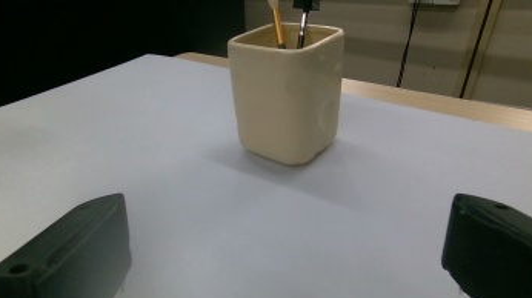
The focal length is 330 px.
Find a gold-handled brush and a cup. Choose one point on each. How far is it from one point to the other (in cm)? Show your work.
Gold-handled brush: pixel (280, 34), depth ≈ 31.6 cm
Cup: pixel (286, 80), depth ≈ 26.0 cm
Offset across the image ≈ 6.2 cm
Depth offset = 31.6 - 26.0 = 5.6 cm
Straight-line distance = √(offset across the image² + depth offset²) = √(6.2² + 5.6²) = 8.4 cm
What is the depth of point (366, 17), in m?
1.367
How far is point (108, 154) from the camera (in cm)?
36.8
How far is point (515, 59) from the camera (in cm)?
116.6
